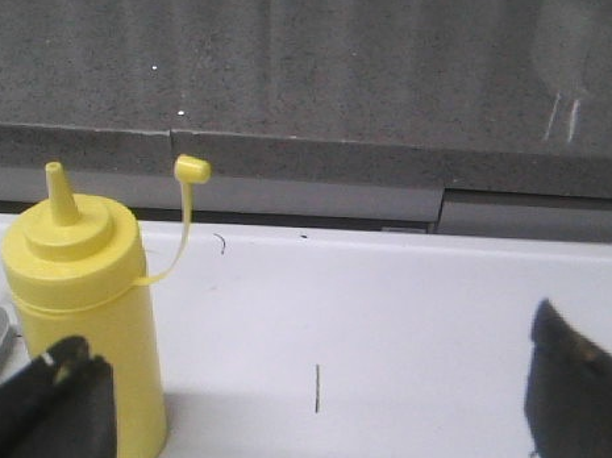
[INFO] axial distance tip to the seasoning bottle at <87, 315>: 15 cm
[INFO] the seasoning bottle at <87, 315> left-right relation to gripper: left
